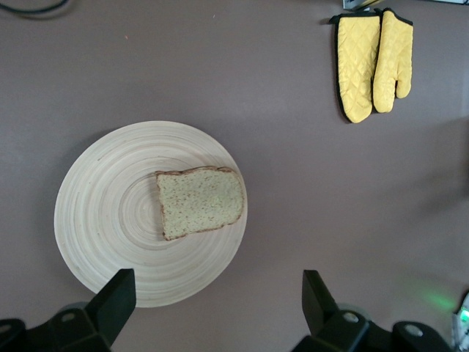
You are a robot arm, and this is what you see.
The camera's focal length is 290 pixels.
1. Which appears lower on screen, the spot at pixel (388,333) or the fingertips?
the spot at pixel (388,333)
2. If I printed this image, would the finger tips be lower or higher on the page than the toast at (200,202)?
lower
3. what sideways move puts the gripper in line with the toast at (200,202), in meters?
0.052 meters left
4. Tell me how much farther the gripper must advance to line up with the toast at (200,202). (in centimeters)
32.2 centimeters
